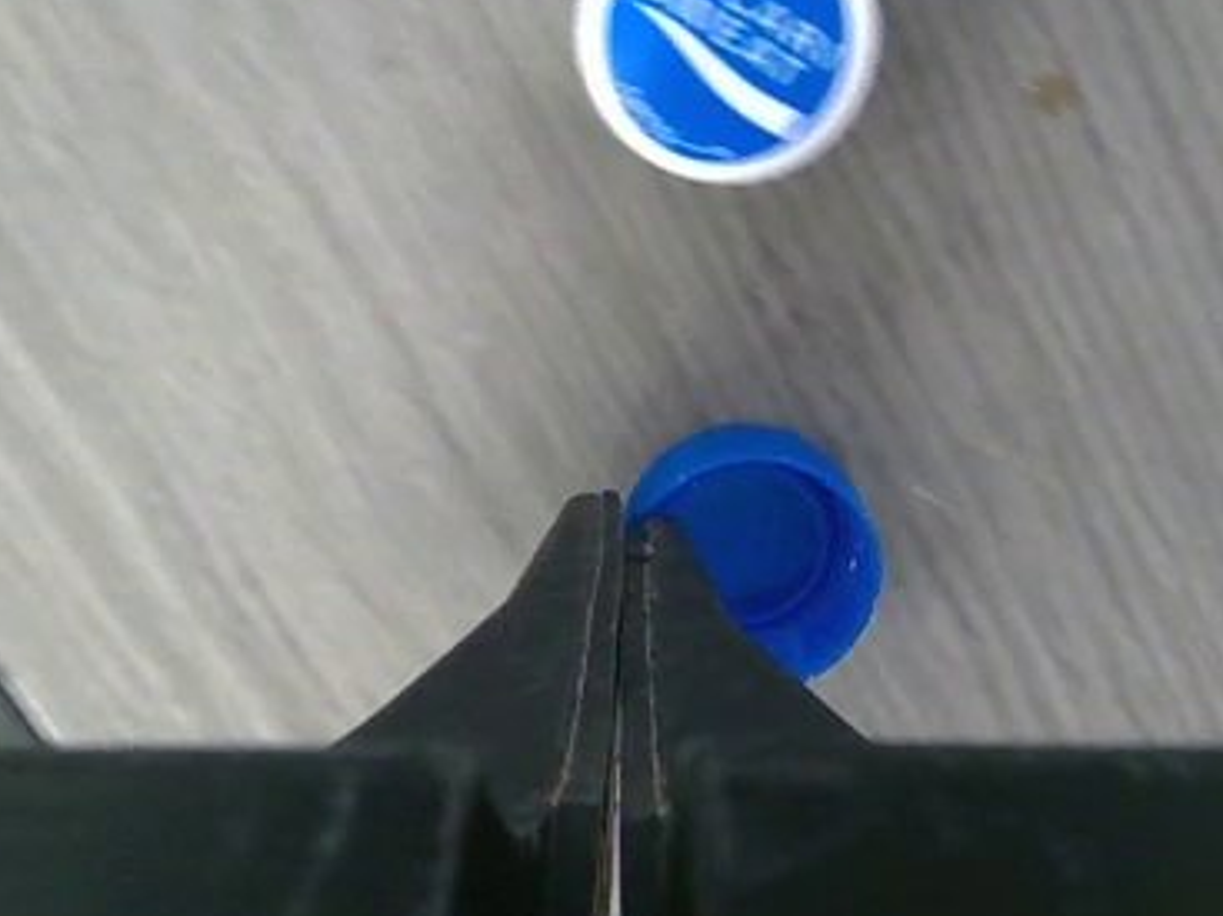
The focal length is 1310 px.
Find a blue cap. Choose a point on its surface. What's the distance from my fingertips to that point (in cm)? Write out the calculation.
Where the fingertips would meet: pixel (620, 536), depth ≈ 14.9 cm
Blue cap: pixel (778, 521), depth ≈ 14.8 cm
Forward = object depth − fingertip depth = 14.8 − 14.9 = -0.1 cm
Right of the fingertips ≈ 1.8 cm
Down from the fingertips ≈ -0.2 cm
Straight-line distance = √(forward² + right² + down²) = √((-0.1)² + 1.8² + (-0.2)²) = 1.8 cm
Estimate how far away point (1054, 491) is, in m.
0.155
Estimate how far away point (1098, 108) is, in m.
0.141
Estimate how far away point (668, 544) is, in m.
0.128
